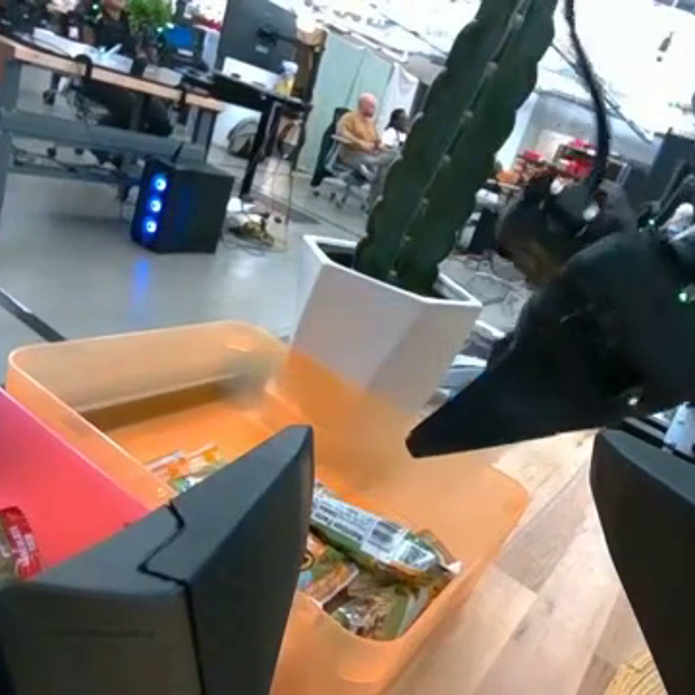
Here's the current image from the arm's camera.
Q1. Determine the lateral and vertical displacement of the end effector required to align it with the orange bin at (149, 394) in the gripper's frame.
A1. Left: 7.4 in, down: 4.5 in.

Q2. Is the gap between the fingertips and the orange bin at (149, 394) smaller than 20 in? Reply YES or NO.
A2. YES.

